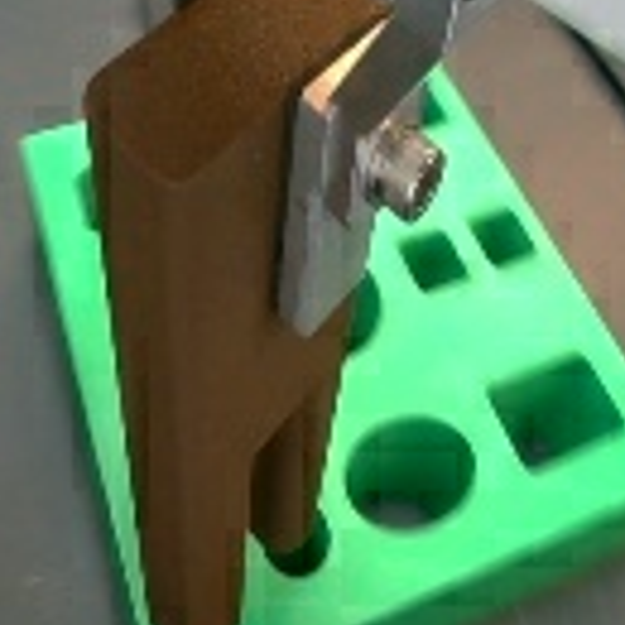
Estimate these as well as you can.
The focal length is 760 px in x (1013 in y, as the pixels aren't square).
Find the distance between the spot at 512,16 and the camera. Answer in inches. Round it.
The camera is 22 in from the spot at 512,16.

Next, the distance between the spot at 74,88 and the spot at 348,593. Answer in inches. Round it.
roughly 12 in

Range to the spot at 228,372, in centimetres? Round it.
That's 16 cm.

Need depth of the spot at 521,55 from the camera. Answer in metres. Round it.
The spot at 521,55 sits about 0.54 m away.

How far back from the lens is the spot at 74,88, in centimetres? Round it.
47 cm, roughly.

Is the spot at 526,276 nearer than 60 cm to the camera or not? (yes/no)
Yes

